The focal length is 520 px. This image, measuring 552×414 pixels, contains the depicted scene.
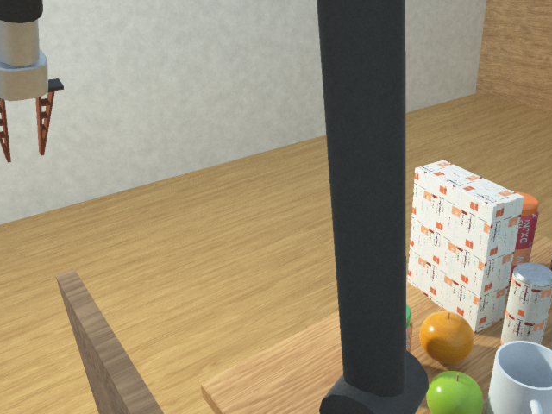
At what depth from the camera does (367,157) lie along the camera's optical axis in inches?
14.16

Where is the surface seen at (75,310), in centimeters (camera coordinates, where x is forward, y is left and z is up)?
(50.6, 19.3, -10.0)

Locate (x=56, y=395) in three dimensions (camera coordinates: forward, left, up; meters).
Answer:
(1.884, 0.787, -0.677)

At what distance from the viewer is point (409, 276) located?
2.928 feet

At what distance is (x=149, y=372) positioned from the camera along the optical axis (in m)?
1.954

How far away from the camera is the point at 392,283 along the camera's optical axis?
40.9 cm

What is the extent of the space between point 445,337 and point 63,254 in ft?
8.045

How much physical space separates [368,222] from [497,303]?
0.489 m

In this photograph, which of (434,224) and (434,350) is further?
(434,224)

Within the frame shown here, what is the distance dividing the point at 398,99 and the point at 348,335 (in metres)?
0.207

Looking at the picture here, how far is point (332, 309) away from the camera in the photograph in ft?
7.239

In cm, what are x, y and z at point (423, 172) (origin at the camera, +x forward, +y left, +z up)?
(78.7, -22.6, 5.4)

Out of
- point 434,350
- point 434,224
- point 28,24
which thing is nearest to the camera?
point 28,24

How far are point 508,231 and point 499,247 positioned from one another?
0.085 ft

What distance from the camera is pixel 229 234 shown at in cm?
282.6

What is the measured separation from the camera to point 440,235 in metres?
0.788

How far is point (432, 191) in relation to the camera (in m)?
0.778

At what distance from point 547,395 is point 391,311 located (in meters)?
0.261

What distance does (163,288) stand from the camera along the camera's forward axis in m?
2.420

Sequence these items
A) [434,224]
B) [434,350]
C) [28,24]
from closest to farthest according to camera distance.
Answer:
1. [28,24]
2. [434,350]
3. [434,224]

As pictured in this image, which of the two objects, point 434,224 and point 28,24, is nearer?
point 28,24

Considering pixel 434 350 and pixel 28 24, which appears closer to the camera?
pixel 28 24

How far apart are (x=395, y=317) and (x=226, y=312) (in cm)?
187.1
